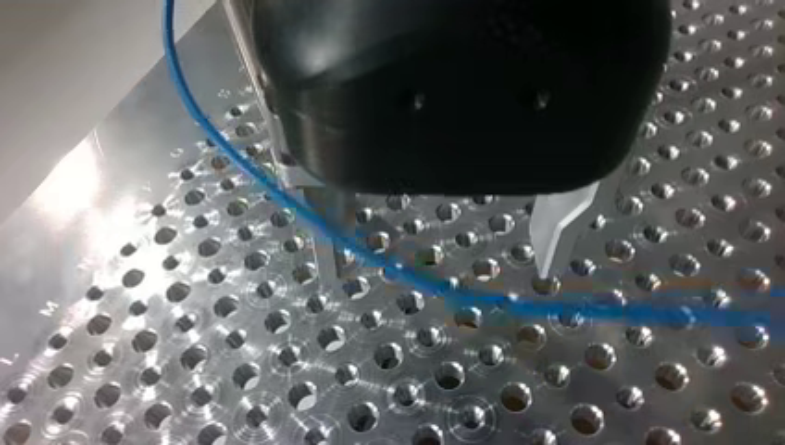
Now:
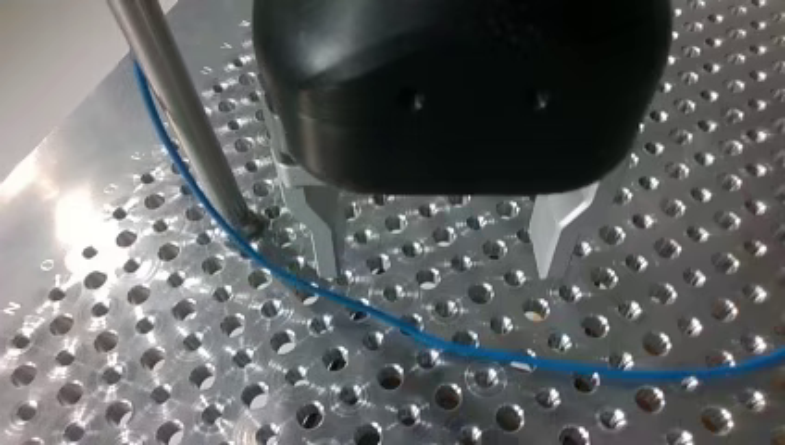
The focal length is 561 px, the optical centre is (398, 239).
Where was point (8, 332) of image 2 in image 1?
[45, 333]
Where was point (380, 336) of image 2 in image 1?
[435, 332]
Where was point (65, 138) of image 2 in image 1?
[104, 137]
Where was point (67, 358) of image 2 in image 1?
[105, 358]
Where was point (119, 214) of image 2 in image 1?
[158, 210]
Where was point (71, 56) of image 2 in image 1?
[109, 59]
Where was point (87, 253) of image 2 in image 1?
[126, 250]
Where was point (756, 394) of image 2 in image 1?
out of view
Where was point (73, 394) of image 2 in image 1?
[110, 396]
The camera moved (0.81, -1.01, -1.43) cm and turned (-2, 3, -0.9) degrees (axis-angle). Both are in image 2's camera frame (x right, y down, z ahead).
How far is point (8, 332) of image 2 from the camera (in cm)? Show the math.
Match in image 1: (45, 333)
Lens distortion: small
Corrected for the turn = (45, 333) rotated by (2, -3, 0.9) degrees = (3, 310)
Shift in y = 310 − 332 = -22 px
Pixels from centre = 310 − 239 = 71 px
Depth = (focal length × move down − pixels from centre × move ahead) / shift = (561 × (-1.01) − 71 × (-1.43)) / (-22) = (-566.61 − (-101.53)) / (-22) = -465.08 / (-22) = 21.1 cm
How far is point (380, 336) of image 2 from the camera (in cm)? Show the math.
Match in image 1: (435, 332)
Lens distortion: small
Corrected for the turn = (435, 332) rotated by (2, -3, 0.9) degrees = (404, 312)
Shift in x = 404 − 380 = 24 px
Pixels from centre = 404 − 398 = 6 px
Depth = (focal length × move right − pixels from centre × move ahead) / shift = (561 × 0.81 − 6 × (-1.43)) / 24 = (454.41 − (-8.58)) / 24 = 462.99 / 24 = 19.3 cm
